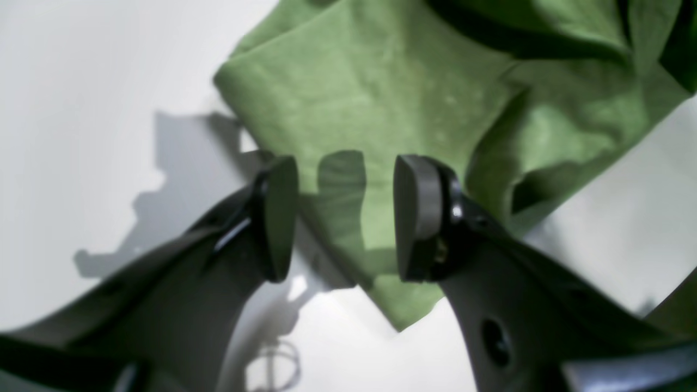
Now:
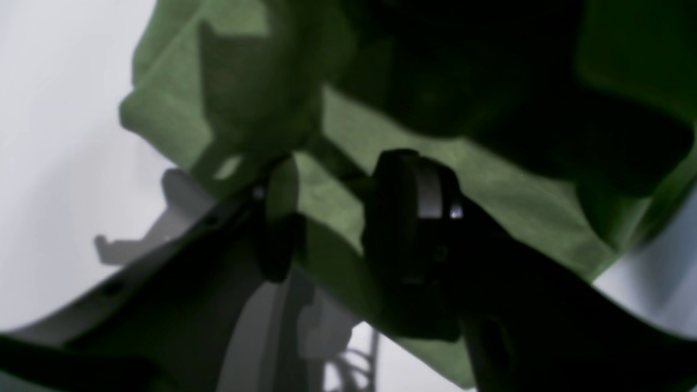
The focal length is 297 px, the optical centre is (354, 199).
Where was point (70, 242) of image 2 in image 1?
[40, 290]
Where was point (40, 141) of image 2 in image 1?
[18, 207]
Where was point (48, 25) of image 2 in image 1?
[33, 120]
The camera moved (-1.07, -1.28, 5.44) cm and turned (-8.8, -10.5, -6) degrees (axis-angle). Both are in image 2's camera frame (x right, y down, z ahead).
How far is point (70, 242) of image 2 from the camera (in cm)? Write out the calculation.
In image 1: (40, 290)
Lens distortion: too large to triangulate
Depth by eye ≈ 12.9 cm
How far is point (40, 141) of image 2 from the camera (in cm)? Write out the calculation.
In image 1: (18, 207)
Lens distortion: too large to triangulate
Depth by eye ≈ 12.0 cm
